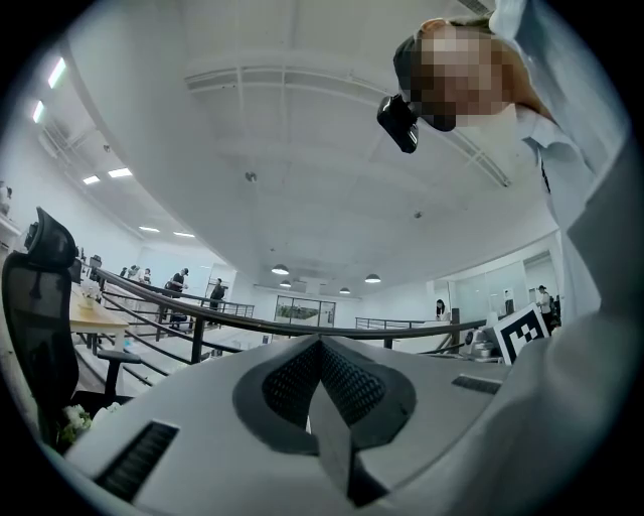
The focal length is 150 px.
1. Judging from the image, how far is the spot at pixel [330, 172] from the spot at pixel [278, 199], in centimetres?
140.1 cm
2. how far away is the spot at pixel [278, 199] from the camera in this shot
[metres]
3.355 m
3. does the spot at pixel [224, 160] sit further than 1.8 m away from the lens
Yes
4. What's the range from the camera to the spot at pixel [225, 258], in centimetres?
366.5 cm
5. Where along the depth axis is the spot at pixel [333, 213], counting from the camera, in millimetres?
3695 mm
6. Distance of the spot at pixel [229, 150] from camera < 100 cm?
No
